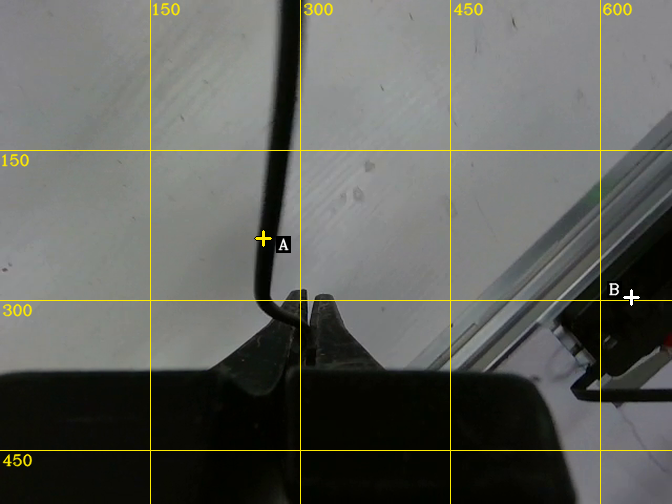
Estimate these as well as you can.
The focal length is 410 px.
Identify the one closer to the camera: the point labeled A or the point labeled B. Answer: Closer: the point labeled A
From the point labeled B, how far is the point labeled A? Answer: That's roughly 23.4 centimeters.
